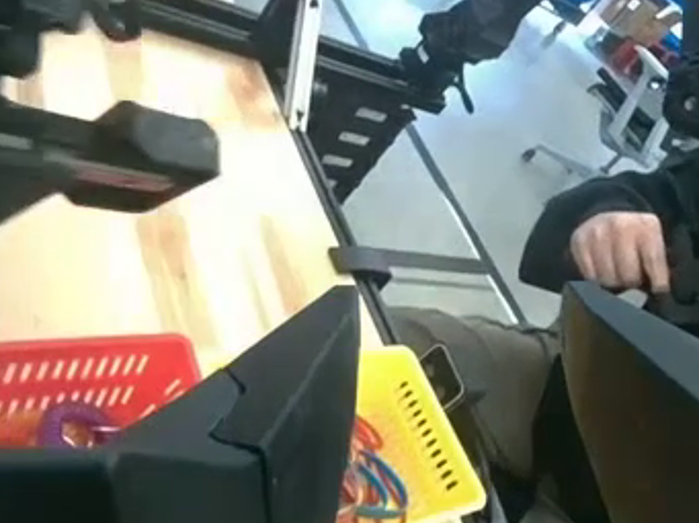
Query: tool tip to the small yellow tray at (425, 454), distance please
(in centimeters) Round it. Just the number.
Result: 35
